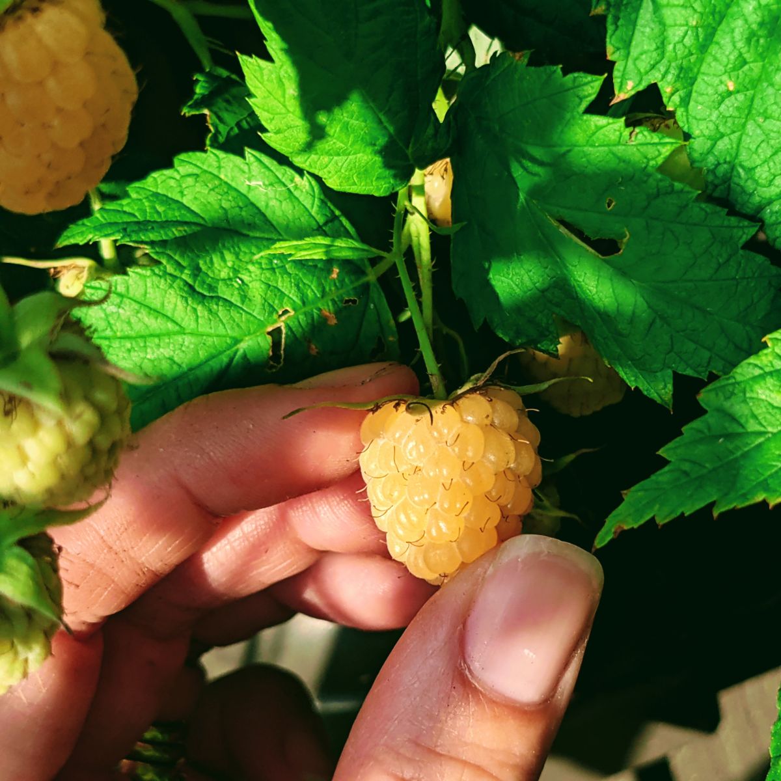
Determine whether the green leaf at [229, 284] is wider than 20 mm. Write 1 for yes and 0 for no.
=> 1
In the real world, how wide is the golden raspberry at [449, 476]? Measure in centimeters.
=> 2 cm
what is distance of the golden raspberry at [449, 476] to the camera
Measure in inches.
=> 6 in
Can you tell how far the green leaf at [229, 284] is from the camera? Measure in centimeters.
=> 15 cm
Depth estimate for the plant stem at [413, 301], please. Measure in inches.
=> 6 in
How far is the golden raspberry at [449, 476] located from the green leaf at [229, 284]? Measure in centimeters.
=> 4 cm
